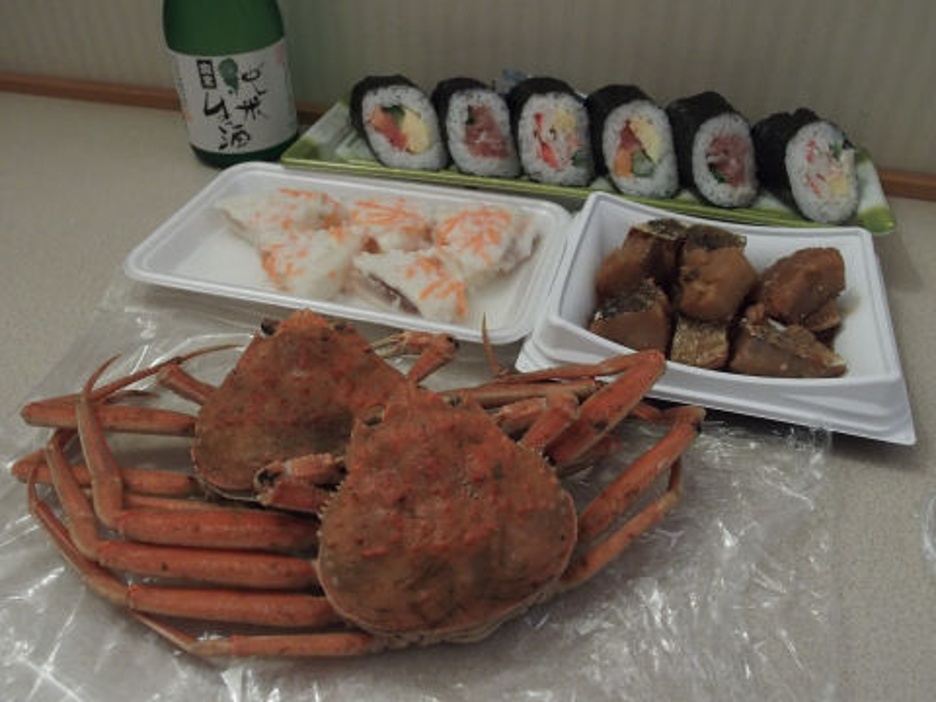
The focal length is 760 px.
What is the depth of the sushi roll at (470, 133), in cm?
42.1
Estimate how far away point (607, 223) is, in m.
0.316
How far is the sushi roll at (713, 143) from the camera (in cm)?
40.2
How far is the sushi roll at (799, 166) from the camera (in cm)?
38.2
